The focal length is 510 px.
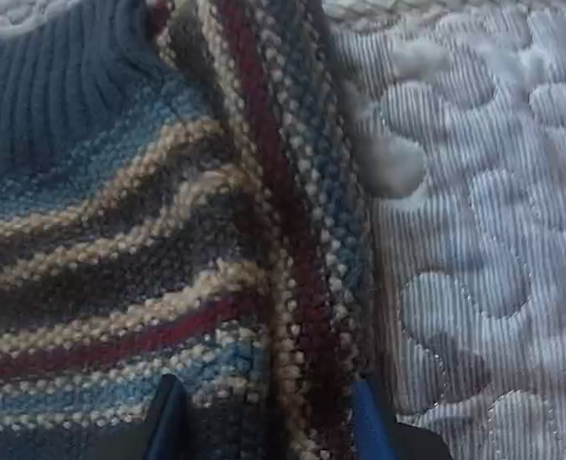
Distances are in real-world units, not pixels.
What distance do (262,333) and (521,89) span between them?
4.47 inches

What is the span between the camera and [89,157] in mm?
163

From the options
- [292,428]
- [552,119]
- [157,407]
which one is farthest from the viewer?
[552,119]

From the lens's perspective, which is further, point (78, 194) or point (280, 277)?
point (78, 194)

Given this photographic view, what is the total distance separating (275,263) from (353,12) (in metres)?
0.10

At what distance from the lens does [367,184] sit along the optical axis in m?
0.16

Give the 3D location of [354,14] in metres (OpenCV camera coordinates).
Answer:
(0.027, -0.081, 0.179)

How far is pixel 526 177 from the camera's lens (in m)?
0.14

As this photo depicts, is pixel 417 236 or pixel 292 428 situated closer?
pixel 292 428

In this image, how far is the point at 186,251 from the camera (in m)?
0.14

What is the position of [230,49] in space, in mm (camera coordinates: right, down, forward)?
(-15, -54, 147)

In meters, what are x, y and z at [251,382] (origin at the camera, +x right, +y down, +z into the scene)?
(-0.007, 0.037, 0.119)

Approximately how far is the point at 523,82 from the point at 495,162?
0.105ft

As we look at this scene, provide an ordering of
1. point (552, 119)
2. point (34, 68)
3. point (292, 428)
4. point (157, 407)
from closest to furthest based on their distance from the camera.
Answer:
1. point (157, 407)
2. point (292, 428)
3. point (552, 119)
4. point (34, 68)

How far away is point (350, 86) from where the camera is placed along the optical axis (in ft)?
0.56

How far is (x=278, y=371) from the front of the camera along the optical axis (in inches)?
4.96

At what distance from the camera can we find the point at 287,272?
13.4cm

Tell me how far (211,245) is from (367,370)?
0.05 meters

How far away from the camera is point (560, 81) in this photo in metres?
0.15

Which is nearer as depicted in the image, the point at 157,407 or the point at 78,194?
the point at 157,407

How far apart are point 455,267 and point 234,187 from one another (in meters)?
0.07

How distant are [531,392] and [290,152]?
0.10 meters

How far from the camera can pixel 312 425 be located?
12.3 cm
